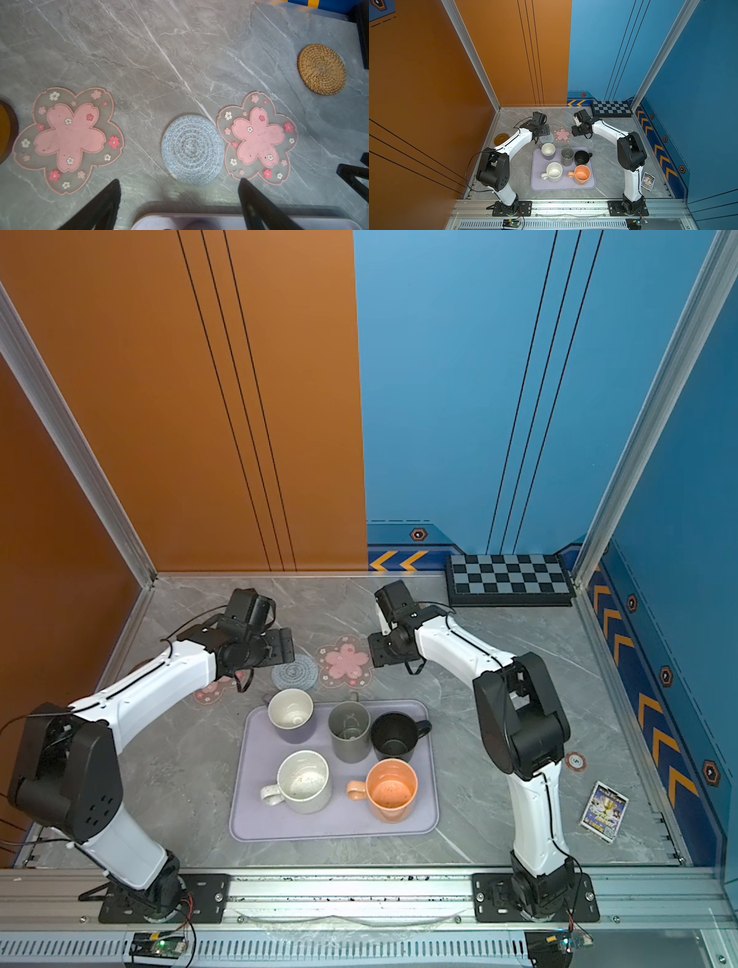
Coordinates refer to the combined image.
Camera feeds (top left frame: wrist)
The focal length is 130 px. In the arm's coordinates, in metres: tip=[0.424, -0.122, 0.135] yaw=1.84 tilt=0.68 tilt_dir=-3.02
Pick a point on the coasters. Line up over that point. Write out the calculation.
Coasters: pixel (191, 149)
Going straight down, the gripper lands at: (170, 162)
Error right in the image ≈ 0.035 m
Error up in the image ≈ 0.019 m
Image right, in the arm's axes = (cos(yaw), sin(yaw)) = (cos(1.84), sin(1.84)) = (-0.266, 0.964)
Image up, in the arm's axes = (-sin(yaw), cos(yaw)) = (-0.964, -0.266)
Move = error right · image right + error up · image up = 0.035 · (-0.266, 0.964) + 0.019 · (-0.964, -0.266) = (-0.028, 0.029) m
Goal = tip + move = (0.424, -0.122) + (-0.028, 0.029) = (0.396, -0.093) m
Length of the move = √((-0.028)² + 0.029²) = 0.040 m
Lined up before moving (within 0.02 m)? 0.040 ≥ 0.02, so no
